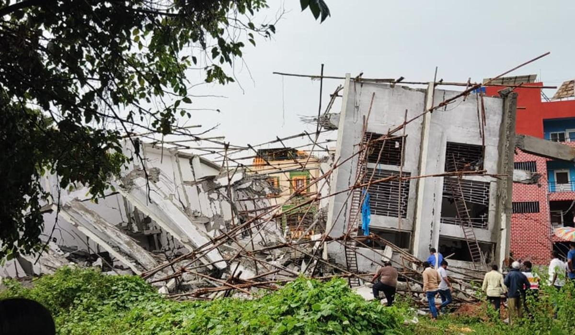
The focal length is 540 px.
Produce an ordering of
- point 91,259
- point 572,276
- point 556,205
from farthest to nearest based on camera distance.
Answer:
point 556,205 > point 91,259 > point 572,276

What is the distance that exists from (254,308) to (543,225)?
26.1 metres

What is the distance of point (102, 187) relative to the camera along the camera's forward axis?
6652mm

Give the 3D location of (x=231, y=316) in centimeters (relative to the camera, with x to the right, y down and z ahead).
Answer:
(-80, 212, 768)

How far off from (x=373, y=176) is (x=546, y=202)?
17653mm

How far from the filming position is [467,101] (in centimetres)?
1714

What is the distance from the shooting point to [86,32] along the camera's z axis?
5629mm

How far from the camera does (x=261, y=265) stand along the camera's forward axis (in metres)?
15.7

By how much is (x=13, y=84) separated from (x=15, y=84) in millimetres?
35

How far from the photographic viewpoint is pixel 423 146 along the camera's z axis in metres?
16.9

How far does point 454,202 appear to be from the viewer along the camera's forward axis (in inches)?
717

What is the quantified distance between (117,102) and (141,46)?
1234mm

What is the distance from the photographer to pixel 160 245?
2277 cm

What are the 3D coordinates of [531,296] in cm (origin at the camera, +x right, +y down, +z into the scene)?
(305, 161, 673)

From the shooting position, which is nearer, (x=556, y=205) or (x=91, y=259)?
(x=91, y=259)

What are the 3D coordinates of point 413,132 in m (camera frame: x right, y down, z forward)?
(4.01, -1.12, 17.09)

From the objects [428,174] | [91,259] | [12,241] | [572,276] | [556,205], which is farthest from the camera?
[556,205]

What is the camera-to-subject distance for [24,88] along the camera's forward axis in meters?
5.62

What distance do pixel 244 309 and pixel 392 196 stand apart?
395 inches

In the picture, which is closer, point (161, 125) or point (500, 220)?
point (161, 125)

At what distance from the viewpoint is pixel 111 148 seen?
643 centimetres

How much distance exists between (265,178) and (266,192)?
2.25 metres
